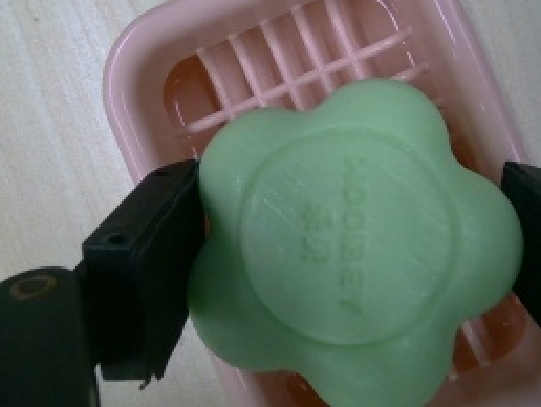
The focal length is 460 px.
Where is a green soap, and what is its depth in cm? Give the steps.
Location: (363, 250)
Edges: (211, 229), (518, 257)
Size in the image = sqrt((518 - 211)^2 + (257 - 229)^2) = 308 px
True size ≈ 5.2 cm
Distance from the camera = focal length * true size / size in the image = 460 * 5.2 / 308 = 7.8 cm
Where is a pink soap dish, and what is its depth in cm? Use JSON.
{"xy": [334, 13], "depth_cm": 12.0}
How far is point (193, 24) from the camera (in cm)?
10.4
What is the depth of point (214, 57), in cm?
11.7
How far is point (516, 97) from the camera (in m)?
0.13
